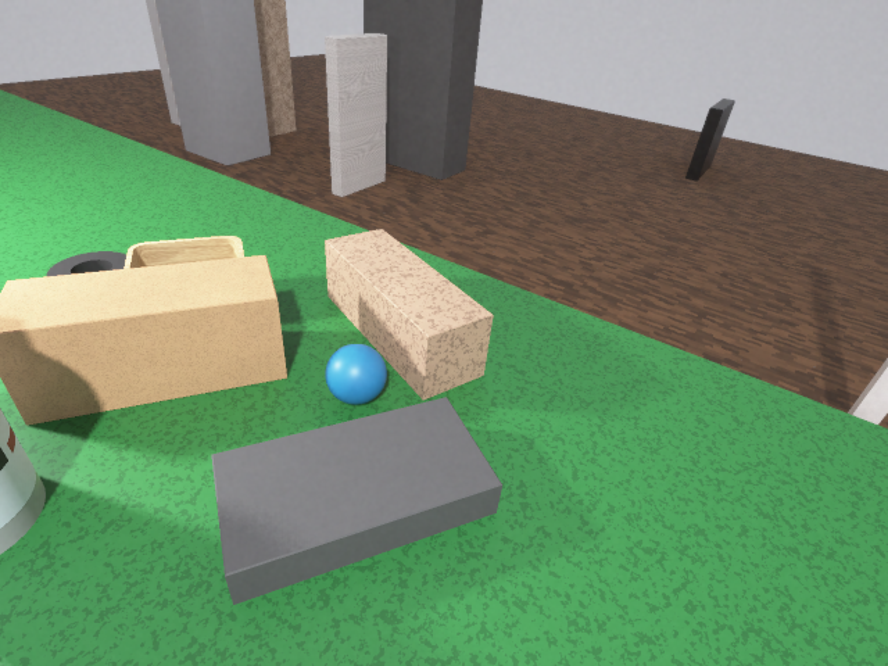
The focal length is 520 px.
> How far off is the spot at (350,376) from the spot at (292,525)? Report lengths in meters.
0.109
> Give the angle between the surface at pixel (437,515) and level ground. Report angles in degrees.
90
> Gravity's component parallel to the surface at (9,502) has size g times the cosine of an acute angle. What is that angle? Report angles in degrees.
0
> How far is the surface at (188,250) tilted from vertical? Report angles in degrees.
0
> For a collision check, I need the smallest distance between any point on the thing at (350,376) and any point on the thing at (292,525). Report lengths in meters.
0.026
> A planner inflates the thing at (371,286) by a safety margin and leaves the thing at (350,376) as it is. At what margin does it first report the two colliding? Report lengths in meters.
0.018
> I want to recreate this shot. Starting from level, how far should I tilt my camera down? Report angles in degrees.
35
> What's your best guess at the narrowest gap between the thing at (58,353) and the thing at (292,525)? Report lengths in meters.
0.083
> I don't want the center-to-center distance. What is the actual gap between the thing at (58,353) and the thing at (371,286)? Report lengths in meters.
0.060
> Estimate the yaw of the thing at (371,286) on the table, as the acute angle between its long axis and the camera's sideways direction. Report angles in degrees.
55
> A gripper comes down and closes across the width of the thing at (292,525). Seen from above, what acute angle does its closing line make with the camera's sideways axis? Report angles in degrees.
63
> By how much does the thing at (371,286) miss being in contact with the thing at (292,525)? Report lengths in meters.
0.027
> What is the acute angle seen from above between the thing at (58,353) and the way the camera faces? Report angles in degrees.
65
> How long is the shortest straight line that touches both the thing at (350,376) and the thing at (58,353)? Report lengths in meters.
0.034
